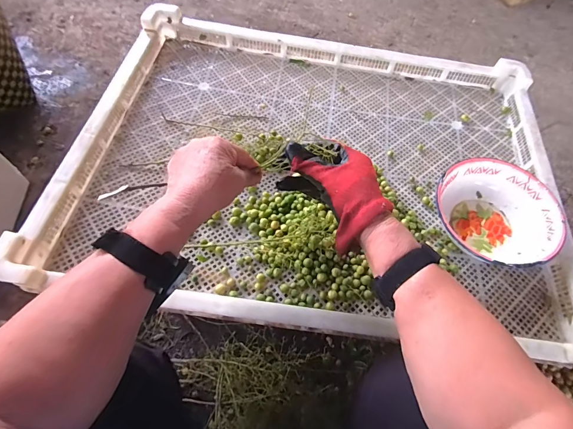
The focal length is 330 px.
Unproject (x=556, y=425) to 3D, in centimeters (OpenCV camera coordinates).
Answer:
(18.5, 14.5, 22.0)

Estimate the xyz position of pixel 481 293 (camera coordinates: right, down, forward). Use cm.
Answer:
(29.6, 11.9, 48.9)

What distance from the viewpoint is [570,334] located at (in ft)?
1.439

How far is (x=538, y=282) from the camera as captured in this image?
1.616 ft

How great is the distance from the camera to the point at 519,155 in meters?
0.609

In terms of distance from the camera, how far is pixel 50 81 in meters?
1.150

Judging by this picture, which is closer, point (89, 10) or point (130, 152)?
point (130, 152)

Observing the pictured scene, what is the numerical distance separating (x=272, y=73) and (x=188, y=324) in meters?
0.575

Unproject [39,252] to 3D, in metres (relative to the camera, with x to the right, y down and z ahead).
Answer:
(-0.337, 0.052, 0.485)

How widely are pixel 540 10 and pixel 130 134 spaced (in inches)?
72.02

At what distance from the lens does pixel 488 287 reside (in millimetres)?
495

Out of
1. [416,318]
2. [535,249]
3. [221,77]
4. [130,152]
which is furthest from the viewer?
[221,77]

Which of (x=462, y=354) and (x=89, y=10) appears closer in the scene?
(x=462, y=354)

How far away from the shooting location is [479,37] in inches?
50.77

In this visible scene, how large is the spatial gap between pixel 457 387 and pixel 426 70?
0.653 m

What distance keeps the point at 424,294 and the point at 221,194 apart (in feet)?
0.715

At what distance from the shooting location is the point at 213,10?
4.405 feet

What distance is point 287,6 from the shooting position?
138.4 centimetres

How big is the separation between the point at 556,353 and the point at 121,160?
0.703 m

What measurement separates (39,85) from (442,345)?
1371 millimetres

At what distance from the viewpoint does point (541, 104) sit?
1221mm

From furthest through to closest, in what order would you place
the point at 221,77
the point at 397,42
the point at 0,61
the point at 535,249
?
the point at 397,42
the point at 0,61
the point at 221,77
the point at 535,249
